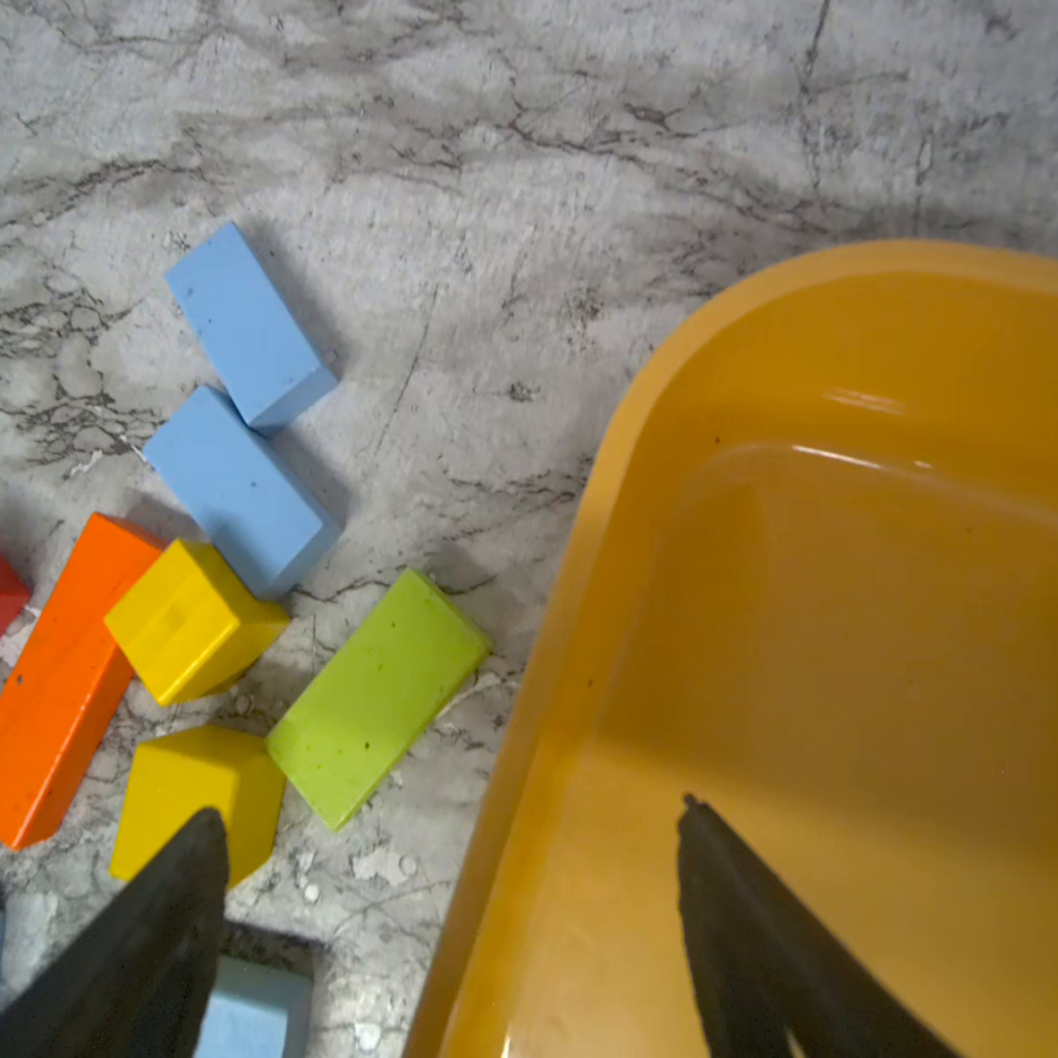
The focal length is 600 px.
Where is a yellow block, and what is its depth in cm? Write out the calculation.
Position in the image: (195, 785)
Opposite edges: (126, 793), (277, 826)
Size in pixels = √((277 - 126)² + (826 - 793)²) = 155 px
Physical size ≈ 3.9 cm
Depth = focal length × physical size / size in pixels = 600 × 3.9 / 155 = 15.1 cm
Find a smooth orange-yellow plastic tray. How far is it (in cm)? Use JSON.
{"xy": [918, 263], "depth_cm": 9.9}
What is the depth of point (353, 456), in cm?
19.1
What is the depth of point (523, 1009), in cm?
14.9
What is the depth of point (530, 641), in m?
0.169
